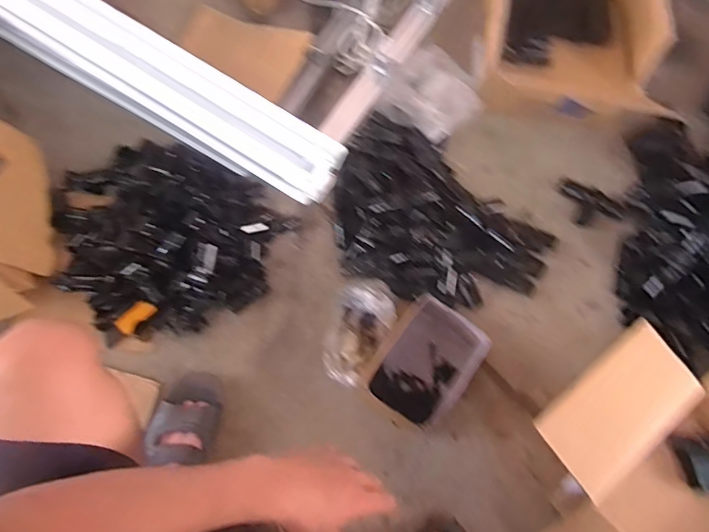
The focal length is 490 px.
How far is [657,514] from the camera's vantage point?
2.689ft

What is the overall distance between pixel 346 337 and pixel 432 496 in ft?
1.006

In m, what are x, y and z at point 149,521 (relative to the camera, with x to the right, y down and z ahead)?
(-0.183, 0.227, 0.422)

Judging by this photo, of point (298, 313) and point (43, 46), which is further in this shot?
point (43, 46)

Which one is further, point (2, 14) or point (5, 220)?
point (2, 14)

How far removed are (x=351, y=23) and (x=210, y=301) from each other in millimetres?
684

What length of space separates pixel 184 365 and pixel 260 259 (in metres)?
0.238

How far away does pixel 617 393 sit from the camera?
29.64 inches

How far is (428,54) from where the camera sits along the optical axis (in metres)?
1.007

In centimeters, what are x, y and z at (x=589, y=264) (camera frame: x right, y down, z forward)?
(46.5, -0.3, 99.9)

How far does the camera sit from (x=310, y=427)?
858 millimetres

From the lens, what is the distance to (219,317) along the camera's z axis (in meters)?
0.890

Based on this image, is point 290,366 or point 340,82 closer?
point 290,366

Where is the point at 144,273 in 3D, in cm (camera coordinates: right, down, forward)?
(-38.4, 1.4, 86.5)

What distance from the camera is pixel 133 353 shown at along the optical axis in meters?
0.860

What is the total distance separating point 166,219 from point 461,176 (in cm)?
58.1

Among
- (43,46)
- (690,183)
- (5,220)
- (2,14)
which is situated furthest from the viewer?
(43,46)

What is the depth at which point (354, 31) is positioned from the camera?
1082 millimetres

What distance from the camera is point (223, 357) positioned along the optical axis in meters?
0.879

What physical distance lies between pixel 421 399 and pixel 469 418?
9.0cm

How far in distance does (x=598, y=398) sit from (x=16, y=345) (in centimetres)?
75.4

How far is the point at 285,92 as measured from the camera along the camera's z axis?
1.013 meters

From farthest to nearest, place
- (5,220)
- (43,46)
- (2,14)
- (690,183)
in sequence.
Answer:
(43,46) > (2,14) > (690,183) > (5,220)
